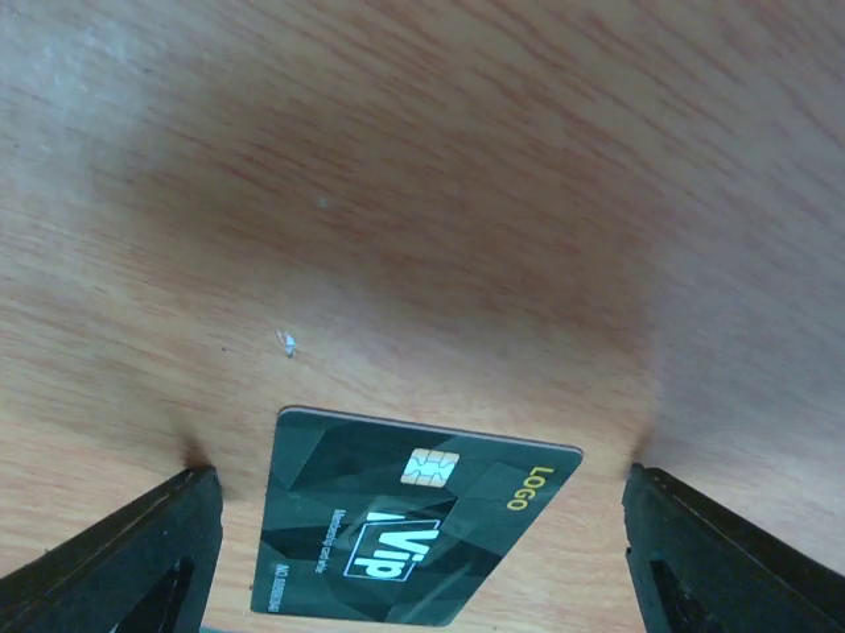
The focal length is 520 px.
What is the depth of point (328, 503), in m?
0.10
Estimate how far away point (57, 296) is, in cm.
6.6
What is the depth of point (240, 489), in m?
0.09
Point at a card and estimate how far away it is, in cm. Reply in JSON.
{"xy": [391, 517], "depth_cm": 10.0}
